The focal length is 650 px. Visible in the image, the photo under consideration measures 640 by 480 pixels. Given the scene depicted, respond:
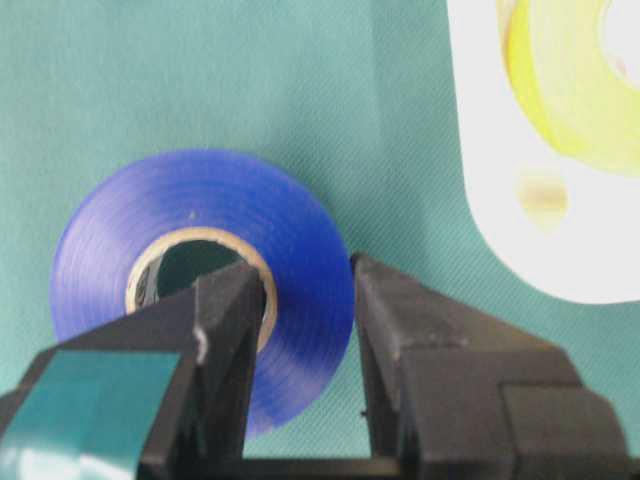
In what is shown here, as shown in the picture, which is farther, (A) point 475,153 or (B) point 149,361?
(A) point 475,153

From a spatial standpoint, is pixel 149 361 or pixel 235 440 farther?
pixel 235 440

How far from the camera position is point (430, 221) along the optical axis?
0.193 metres

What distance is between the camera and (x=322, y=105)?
0.193 meters

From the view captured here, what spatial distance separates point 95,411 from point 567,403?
5.7 cm

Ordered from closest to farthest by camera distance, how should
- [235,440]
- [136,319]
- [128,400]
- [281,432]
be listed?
[128,400] → [136,319] → [235,440] → [281,432]

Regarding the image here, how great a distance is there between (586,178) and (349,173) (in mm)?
70

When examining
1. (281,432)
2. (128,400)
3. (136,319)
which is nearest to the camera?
(128,400)

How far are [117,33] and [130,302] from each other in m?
0.087

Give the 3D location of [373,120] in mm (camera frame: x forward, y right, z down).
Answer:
(193, 17, -38)

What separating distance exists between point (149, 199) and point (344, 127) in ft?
0.223

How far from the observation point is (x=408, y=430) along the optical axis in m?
0.083

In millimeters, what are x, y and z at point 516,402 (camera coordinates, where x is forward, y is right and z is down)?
(79, 24, 19)

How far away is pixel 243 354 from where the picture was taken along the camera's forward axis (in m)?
0.131

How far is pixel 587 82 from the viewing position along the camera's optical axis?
0.175 meters

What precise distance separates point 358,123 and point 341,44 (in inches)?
0.96

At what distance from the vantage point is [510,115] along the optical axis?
0.192 m

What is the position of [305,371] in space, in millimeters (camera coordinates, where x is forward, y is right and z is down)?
(153, -3, 29)

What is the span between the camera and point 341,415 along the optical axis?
0.189 meters

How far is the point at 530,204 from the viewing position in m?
0.191

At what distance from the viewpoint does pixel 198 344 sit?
9.4cm

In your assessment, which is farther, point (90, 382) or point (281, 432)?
point (281, 432)

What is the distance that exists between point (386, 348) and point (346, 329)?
0.158 feet
